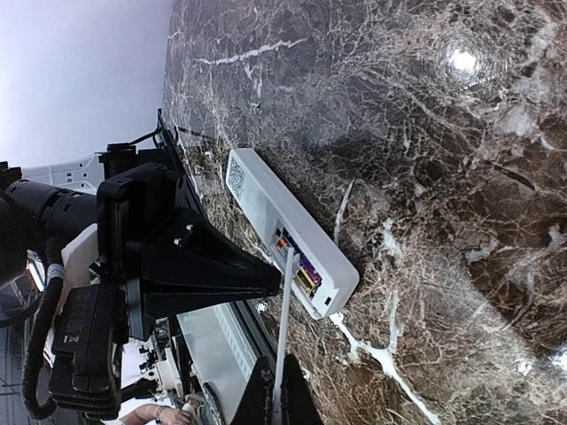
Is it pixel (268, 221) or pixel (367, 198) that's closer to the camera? For pixel (268, 221) versus pixel (367, 198), closer to the camera is pixel (367, 198).
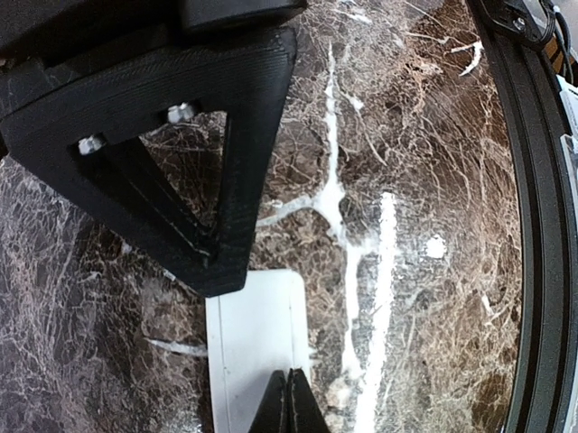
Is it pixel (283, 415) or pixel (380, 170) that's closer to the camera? For pixel (283, 415) versus pixel (380, 170), closer to the camera is pixel (283, 415).
